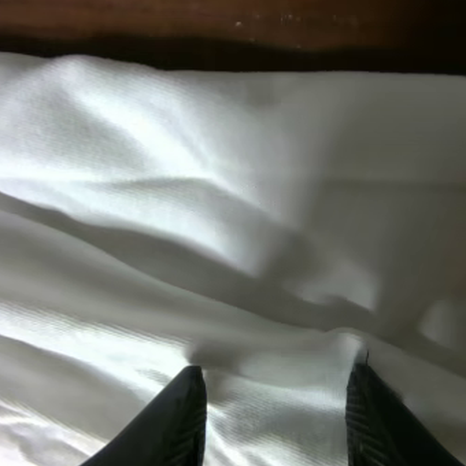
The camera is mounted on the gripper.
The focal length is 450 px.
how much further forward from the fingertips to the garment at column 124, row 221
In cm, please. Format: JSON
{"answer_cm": 2.2}
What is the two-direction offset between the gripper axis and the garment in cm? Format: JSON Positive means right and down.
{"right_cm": -3.5, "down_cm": -3.2}
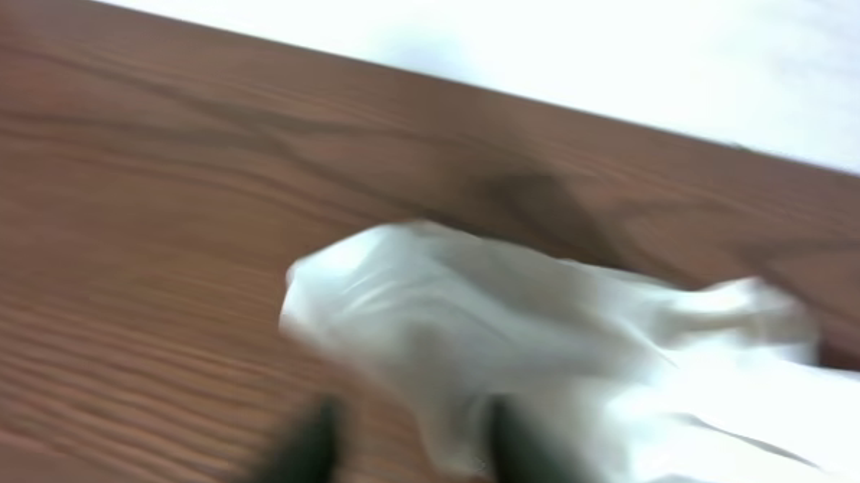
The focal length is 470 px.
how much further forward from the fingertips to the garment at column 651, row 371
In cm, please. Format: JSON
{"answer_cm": 17.2}
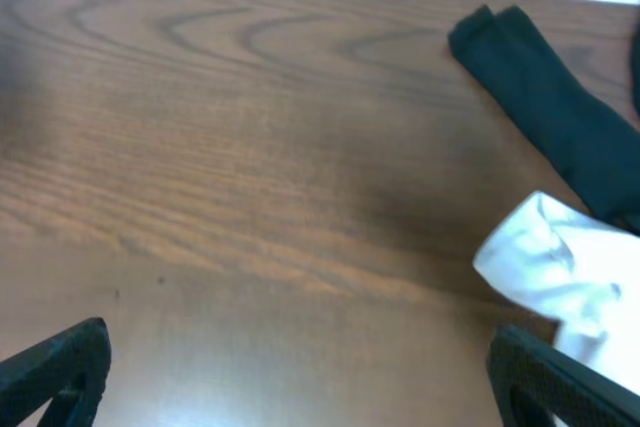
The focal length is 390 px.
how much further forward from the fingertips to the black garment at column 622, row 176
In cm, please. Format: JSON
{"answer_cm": 22.4}
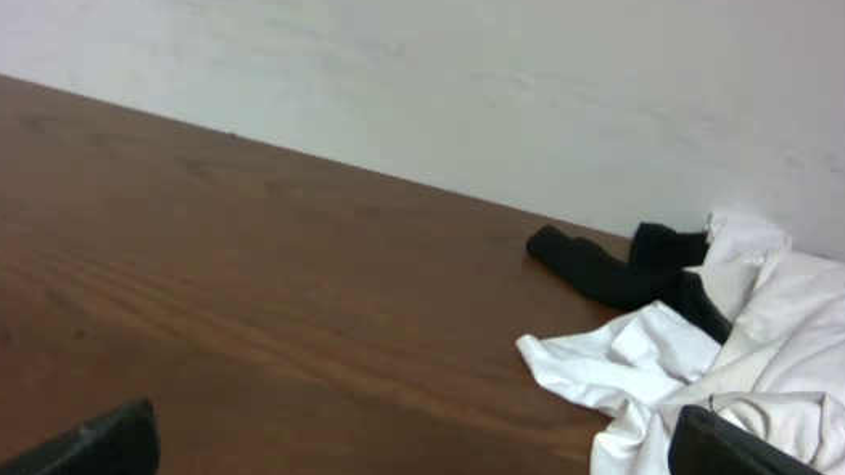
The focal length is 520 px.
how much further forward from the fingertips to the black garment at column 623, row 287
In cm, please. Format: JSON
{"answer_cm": 34.8}
